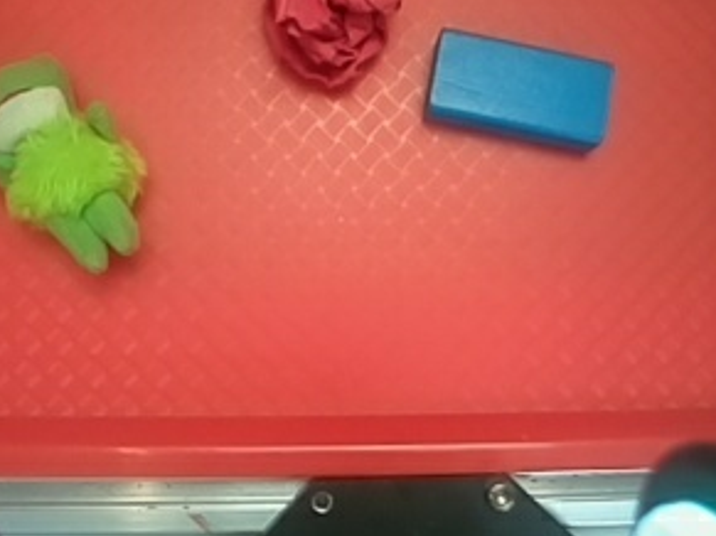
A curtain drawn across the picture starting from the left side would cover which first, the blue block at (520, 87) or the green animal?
the green animal
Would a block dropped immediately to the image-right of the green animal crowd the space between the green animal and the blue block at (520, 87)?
yes
